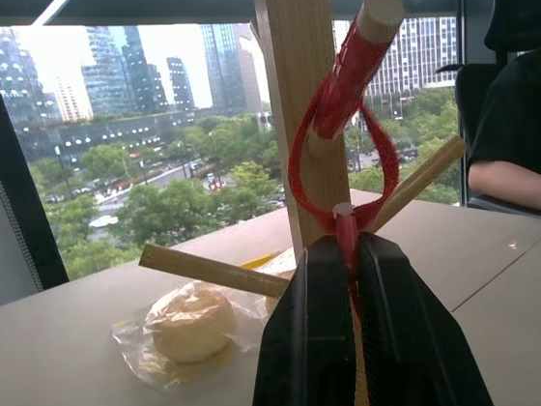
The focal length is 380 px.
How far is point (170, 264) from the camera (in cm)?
11.0
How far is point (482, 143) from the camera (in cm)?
84.0
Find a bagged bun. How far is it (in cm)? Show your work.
Location: (191, 321)
Edges: (155, 345), (229, 303)
Size in pixels = √((229 − 155)² + (345 − 303)²) = 85 px
Real size ≈ 6.8 cm
Distance from the camera = focal length × real size ÷ size in pixels = 380 × 6.8 ÷ 85 = 30.4 cm
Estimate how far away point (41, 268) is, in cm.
65.3
